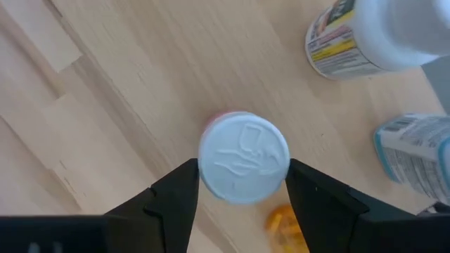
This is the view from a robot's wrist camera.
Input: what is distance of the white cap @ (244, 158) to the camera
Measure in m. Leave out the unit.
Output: 0.095
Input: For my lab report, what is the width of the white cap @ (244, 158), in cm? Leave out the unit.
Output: 3.8
